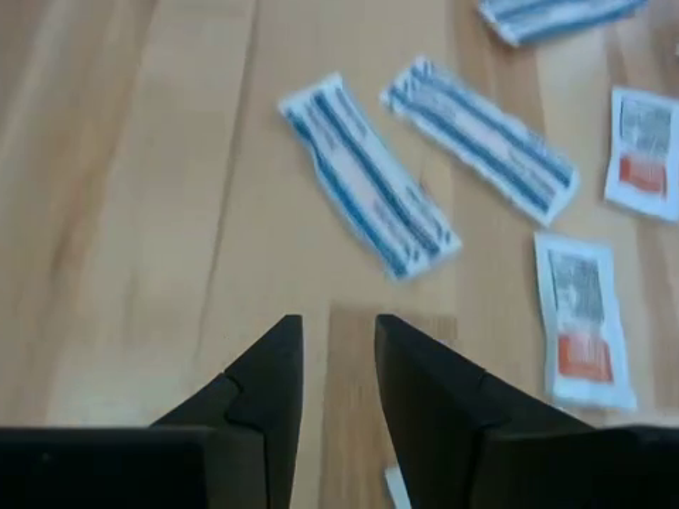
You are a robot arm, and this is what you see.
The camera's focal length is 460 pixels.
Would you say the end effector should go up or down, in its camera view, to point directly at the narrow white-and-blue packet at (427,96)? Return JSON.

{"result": "up"}

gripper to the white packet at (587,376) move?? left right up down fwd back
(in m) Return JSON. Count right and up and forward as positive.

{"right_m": 0.094, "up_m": -0.041, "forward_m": 0.044}

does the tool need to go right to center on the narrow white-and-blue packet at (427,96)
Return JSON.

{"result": true}

